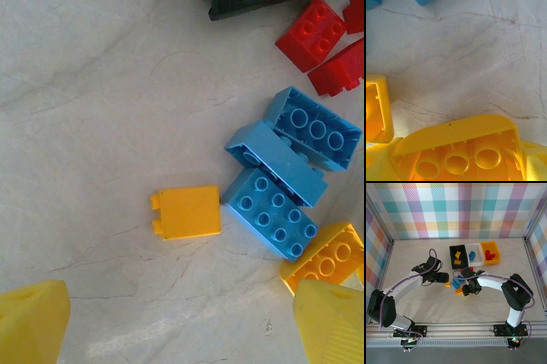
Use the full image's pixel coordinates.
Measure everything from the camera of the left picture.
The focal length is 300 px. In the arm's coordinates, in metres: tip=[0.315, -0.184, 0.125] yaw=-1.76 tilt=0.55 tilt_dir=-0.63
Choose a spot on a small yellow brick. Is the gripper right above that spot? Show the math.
Small yellow brick: pixel (185, 213)
Where the gripper would land: (139, 242)
Offset right in the image ≈ 0.026 m
Offset up in the image ≈ 0.019 m
Image right, in the arm's axes = (cos(yaw), sin(yaw)) = (cos(-1.76), sin(-1.76)) = (-0.188, -0.982)
Image up, in the arm's axes = (-sin(yaw), cos(yaw)) = (0.982, -0.188)
Move = offset right · image right + offset up · image up = 0.026 · (-0.188, -0.982) + 0.019 · (0.982, -0.188) = (0.014, -0.029) m
New position = tip + move = (0.315, -0.184) + (0.014, -0.029) = (0.329, -0.213) m
Distance to move = √(0.014² + (-0.029)²) = 0.032 m
Lined up (within 0.02 m)? 0.032 ≥ 0.02, so no
